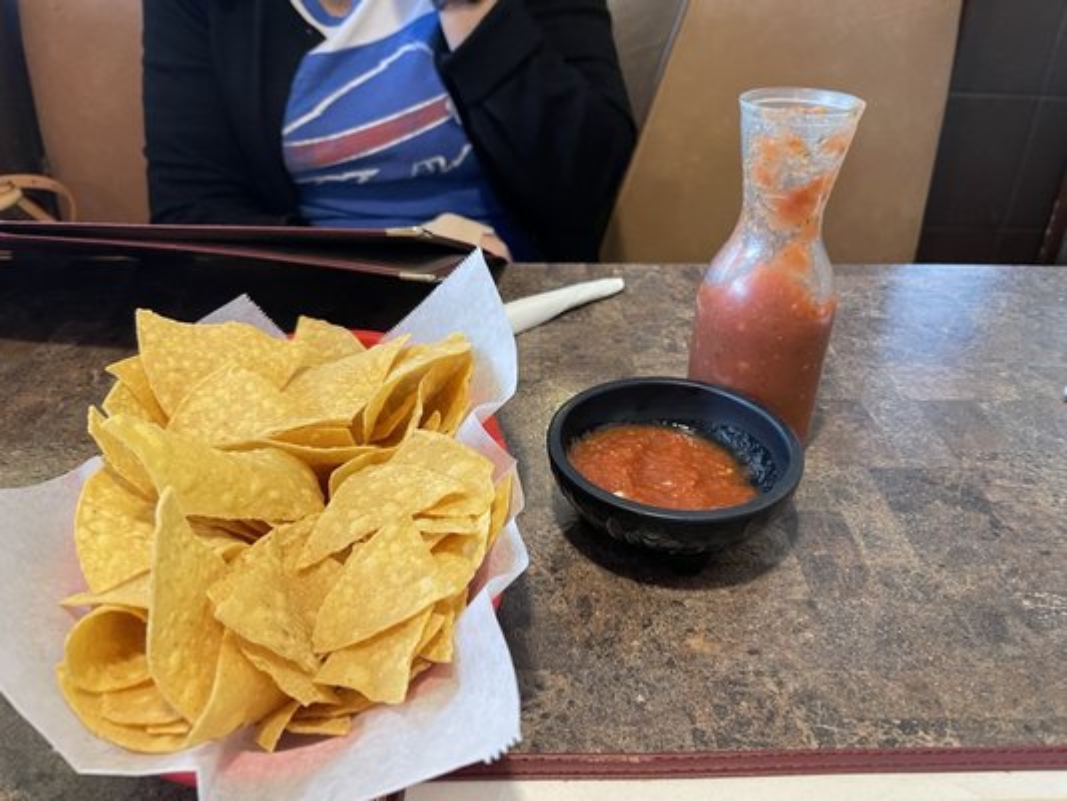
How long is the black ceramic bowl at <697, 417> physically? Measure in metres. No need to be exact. Somewhere around 0.12 m.
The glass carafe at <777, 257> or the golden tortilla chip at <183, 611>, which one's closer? The golden tortilla chip sits closer.
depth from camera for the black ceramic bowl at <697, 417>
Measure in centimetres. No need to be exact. The depth is 70 cm.
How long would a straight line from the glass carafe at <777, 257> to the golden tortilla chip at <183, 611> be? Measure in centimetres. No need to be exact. 32 cm
